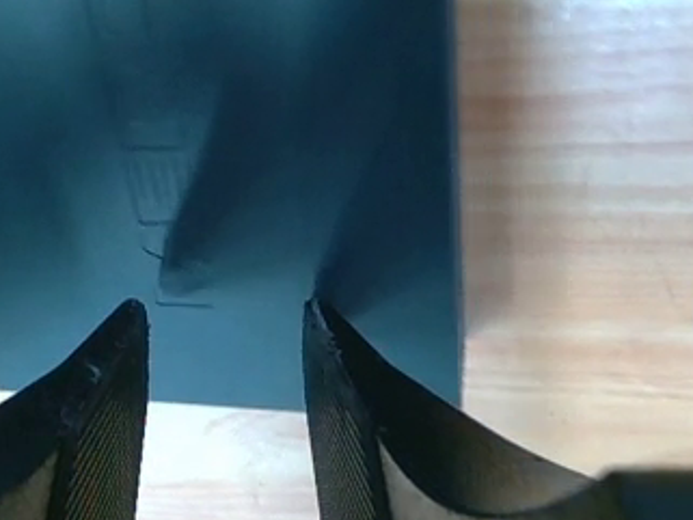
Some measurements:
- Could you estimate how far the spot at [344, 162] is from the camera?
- 13.3 centimeters
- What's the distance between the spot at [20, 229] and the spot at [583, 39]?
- 10.5 centimeters
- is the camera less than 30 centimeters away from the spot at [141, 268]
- yep
